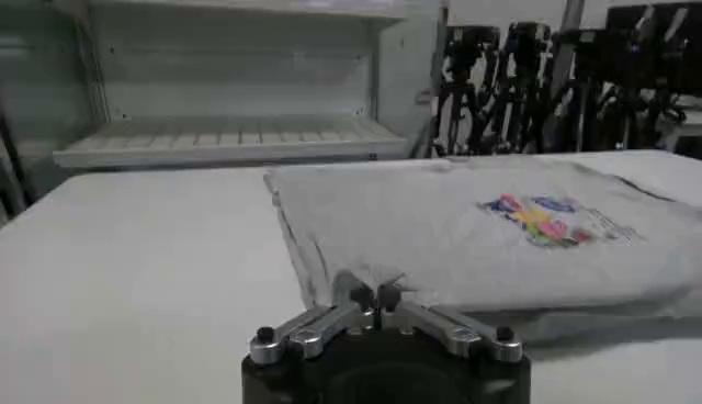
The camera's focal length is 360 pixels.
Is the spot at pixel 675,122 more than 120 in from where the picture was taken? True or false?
false
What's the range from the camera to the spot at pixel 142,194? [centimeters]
49.0 cm.
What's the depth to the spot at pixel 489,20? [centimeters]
160.1 cm from the camera.
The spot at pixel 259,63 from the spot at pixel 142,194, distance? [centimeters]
Looks like 88.0 cm.
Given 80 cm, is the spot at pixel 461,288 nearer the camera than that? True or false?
true
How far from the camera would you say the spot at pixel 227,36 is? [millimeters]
It's 1176 mm away.
